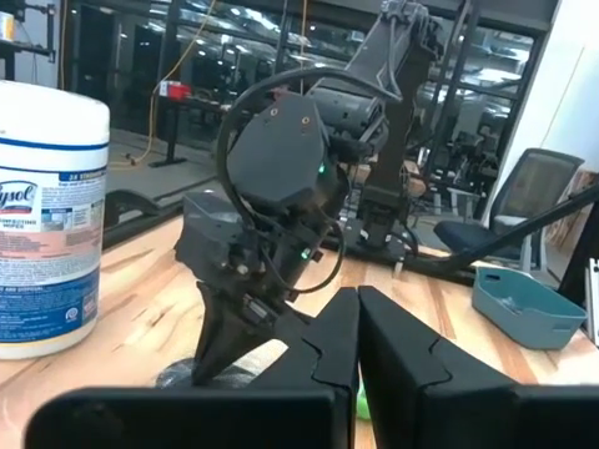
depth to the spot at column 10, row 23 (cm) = 344
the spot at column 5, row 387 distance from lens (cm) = 32
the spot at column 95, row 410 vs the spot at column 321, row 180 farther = spot at column 321, row 180
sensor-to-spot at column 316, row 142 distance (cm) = 26
